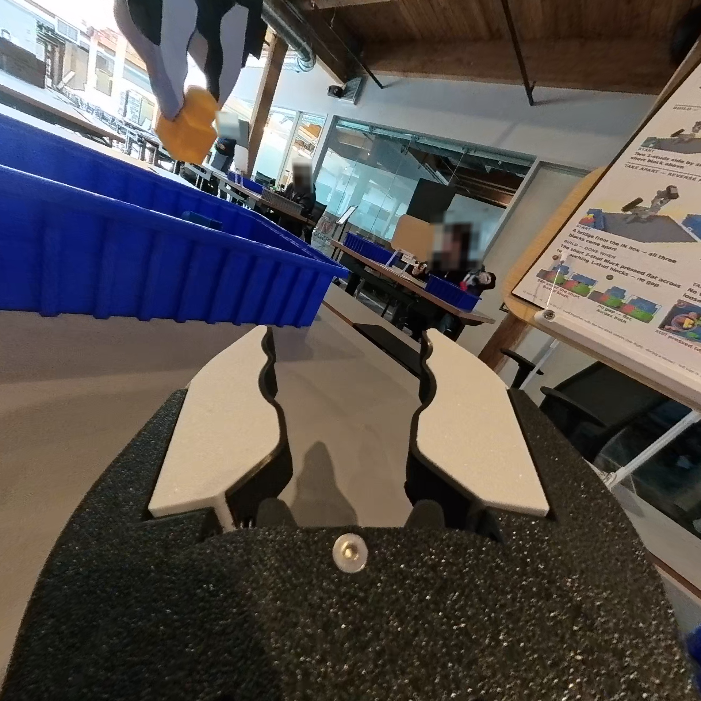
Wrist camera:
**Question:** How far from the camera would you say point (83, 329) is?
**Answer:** That's 233 millimetres.

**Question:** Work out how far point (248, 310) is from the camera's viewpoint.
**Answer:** About 355 millimetres from the camera.

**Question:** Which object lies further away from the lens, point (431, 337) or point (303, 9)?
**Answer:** Point (303, 9) is the more distant one.

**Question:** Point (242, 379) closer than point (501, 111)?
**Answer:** Yep.

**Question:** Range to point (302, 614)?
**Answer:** That's 42 millimetres.

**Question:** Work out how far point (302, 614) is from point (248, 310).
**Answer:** About 345 millimetres.

